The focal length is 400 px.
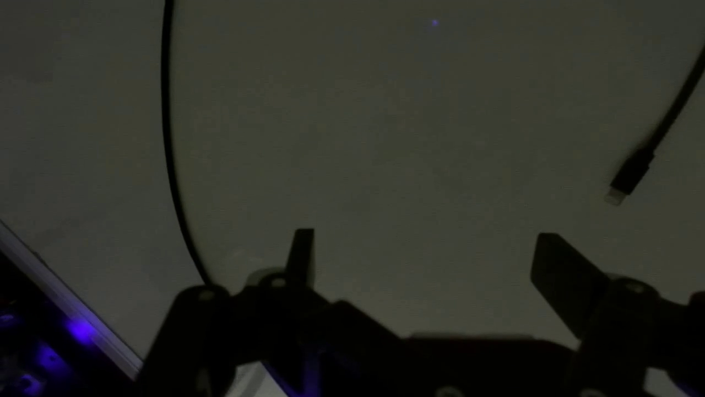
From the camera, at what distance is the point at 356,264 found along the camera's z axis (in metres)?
0.24

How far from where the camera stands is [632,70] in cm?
16.9

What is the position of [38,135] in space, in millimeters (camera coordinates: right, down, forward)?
(-206, -42, 263)

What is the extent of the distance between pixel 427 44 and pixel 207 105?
122mm

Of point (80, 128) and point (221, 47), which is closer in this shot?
point (221, 47)

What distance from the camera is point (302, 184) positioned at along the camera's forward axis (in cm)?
22.8

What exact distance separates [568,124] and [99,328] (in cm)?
35.3

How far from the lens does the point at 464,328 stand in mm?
236

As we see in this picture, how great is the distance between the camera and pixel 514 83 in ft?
0.60

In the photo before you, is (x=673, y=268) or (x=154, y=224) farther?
(x=154, y=224)

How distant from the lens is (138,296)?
294 millimetres

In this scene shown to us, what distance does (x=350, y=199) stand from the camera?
0.22 meters

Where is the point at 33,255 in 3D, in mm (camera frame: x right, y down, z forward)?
(-242, 41, 306)

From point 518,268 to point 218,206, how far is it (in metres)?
0.18

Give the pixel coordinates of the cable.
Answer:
(167, 111)

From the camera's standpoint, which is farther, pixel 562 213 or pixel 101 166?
pixel 101 166

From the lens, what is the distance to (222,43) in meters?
0.21

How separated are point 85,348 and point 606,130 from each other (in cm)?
39.8

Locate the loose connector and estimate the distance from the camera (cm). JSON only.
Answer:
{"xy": [632, 172], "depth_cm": 18.2}
